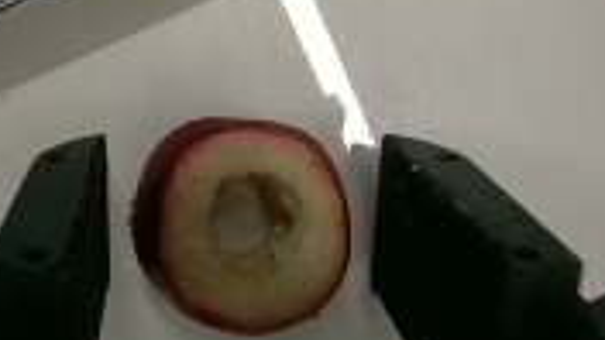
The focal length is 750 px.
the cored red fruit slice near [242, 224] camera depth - 104 millimeters.
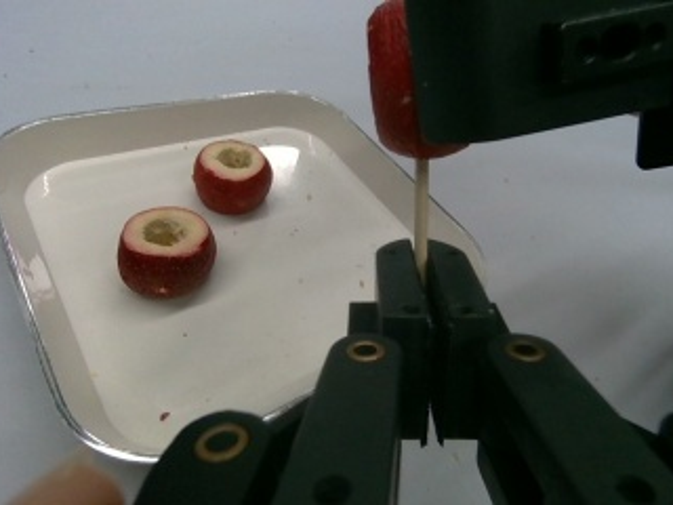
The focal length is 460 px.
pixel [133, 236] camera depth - 149 millimeters.
